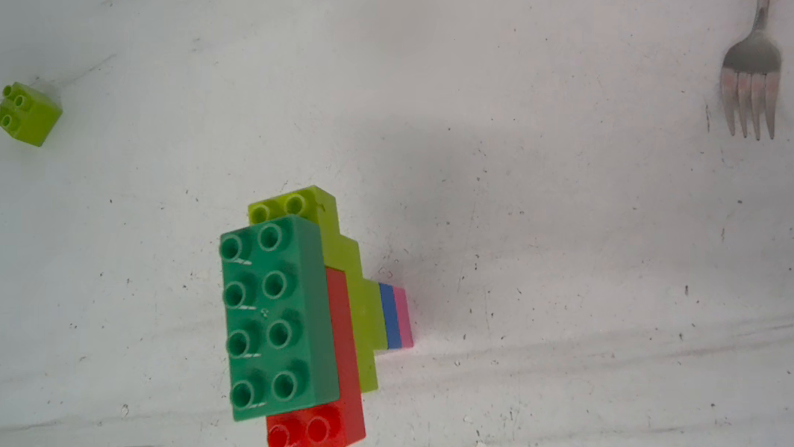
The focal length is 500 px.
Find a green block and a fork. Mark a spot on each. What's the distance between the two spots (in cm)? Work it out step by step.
Green block: pixel (273, 266), depth ≈ 18.3 cm
Fork: pixel (751, 60), depth ≈ 26.4 cm
Difference across the image ≈ 24.1 cm
Depth difference = 26.4 − 18.3 = 8.1 cm
Total distance = √(difference across the image² + depth difference²) = √(24.1² + 8.1²) = 25.4 cm
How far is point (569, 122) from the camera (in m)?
0.28
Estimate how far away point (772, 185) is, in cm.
25.3
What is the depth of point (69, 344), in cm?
34.4
